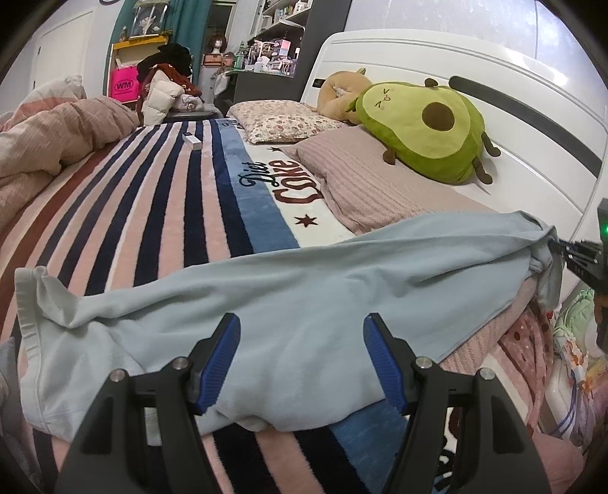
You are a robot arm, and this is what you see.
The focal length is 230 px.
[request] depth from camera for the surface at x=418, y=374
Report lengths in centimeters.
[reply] 6.6
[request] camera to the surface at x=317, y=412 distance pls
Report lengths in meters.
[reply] 0.143
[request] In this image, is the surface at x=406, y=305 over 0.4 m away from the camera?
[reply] no
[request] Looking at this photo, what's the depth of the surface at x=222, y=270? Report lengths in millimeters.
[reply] 238
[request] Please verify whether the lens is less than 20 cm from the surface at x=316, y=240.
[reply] no
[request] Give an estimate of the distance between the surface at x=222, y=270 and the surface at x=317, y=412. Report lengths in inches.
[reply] 6.6
